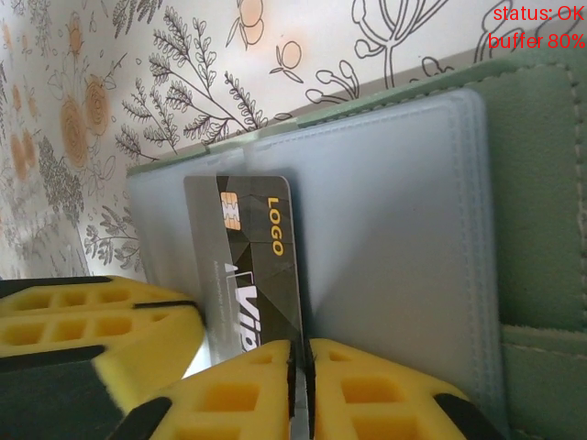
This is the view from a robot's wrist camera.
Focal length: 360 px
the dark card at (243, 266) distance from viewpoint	0.105 m
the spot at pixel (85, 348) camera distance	0.100 m
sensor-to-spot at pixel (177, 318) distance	0.122 m
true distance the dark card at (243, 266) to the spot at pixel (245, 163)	0.030 m
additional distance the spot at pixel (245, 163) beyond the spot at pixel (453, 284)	0.037 m
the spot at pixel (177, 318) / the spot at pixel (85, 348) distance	0.029 m
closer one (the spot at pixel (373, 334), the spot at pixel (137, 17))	the spot at pixel (373, 334)
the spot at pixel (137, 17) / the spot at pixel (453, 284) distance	0.150 m
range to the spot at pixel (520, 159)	0.061 m
